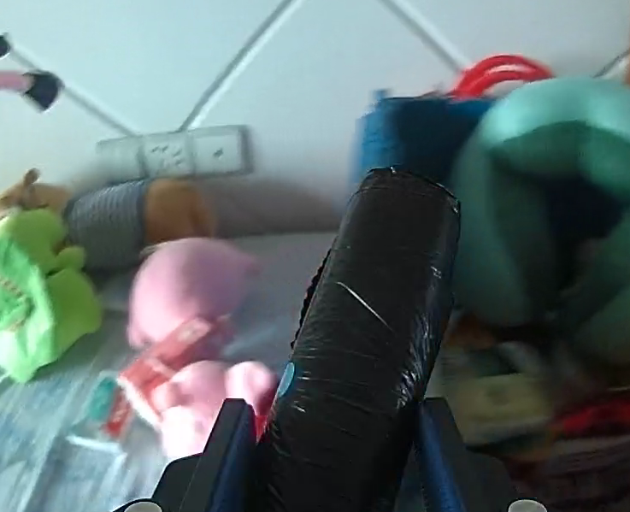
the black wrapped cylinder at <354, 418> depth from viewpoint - 10.7 centimeters
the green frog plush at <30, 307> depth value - 61.8 centimeters
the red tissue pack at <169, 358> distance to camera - 55.9 centimeters
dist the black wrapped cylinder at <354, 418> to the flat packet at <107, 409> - 56.5 centimeters
